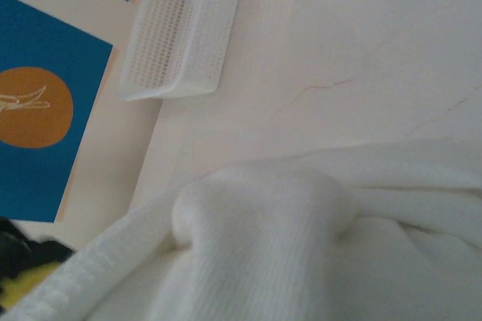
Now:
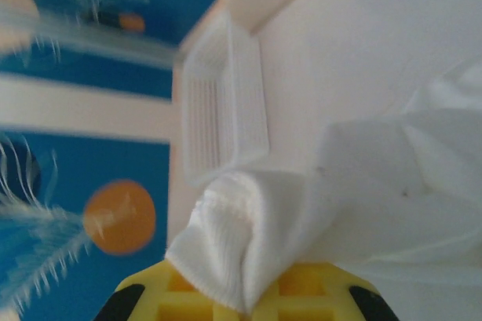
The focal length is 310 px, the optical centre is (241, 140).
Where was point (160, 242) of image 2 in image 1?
[69, 147]
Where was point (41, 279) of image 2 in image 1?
out of view
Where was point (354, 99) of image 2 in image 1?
[322, 61]
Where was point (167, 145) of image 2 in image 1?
[110, 46]
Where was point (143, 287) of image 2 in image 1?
on the gripper
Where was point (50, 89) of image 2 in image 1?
out of view
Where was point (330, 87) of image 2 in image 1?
[303, 41]
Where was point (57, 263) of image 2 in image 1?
out of view
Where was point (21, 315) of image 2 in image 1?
out of view
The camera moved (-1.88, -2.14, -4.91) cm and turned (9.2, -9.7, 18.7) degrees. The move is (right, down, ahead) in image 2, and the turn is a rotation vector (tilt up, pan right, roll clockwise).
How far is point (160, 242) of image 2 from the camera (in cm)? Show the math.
In image 1: (69, 147)
Lens distortion: small
Corrected for the turn = (69, 147) rotated by (-9.2, 9.7, -18.7) degrees = (146, 239)
Shift in x = 146 − 160 = -14 px
Pixels from centre = 146 − 241 = -95 px
Depth = (focal length × move right − pixels from centre × move ahead) / shift = (310 × (-1.88) − (-95) × (-4.91)) / (-14) = (-582.8 − 466.45) / (-14) = -1049.25 / (-14) = 74.9 cm
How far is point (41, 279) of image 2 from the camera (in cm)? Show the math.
In image 1: out of view, so can't triangulate
Depth ≈ 60.8 cm
